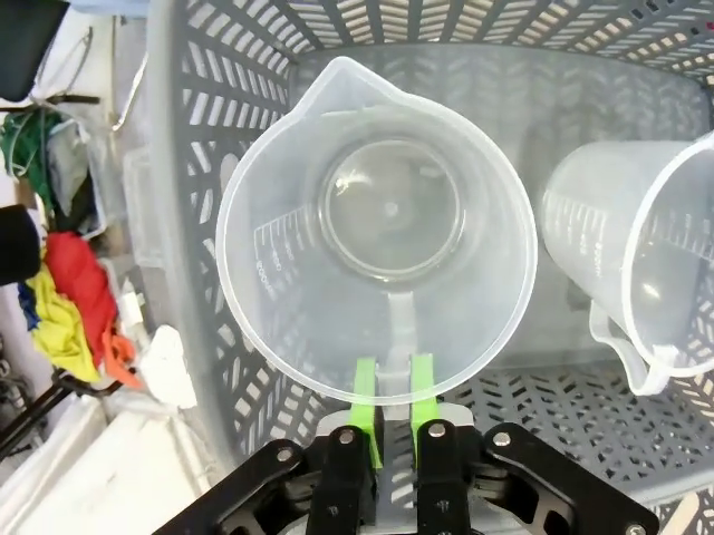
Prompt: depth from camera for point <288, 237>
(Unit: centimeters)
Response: 16.2 centimeters

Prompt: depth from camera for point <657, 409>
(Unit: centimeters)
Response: 19.1 centimeters

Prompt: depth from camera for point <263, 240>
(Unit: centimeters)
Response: 14.0 centimeters

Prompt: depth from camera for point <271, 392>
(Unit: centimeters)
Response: 19.0 centimeters

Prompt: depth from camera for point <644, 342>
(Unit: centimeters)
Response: 12.6 centimeters

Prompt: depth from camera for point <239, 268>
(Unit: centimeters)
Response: 12.5 centimeters

